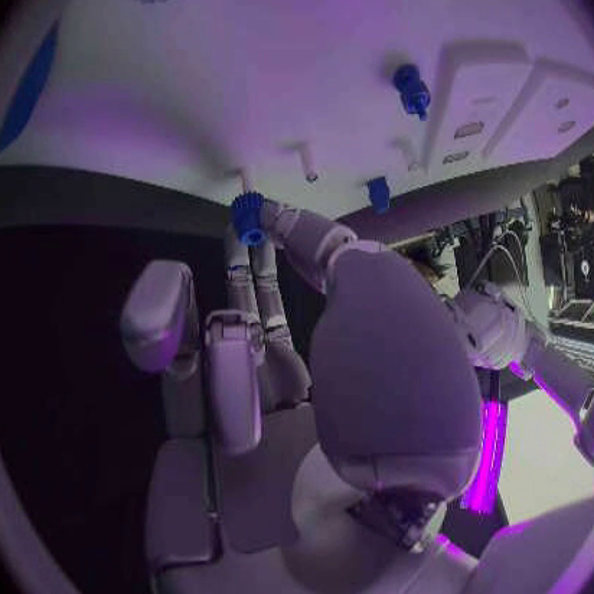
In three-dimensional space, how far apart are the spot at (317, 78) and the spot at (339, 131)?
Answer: 1.6 inches.
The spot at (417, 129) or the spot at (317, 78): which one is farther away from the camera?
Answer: The spot at (417, 129).
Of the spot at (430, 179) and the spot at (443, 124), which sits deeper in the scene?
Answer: The spot at (430, 179).
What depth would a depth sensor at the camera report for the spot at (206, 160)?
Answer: 3.8 inches.
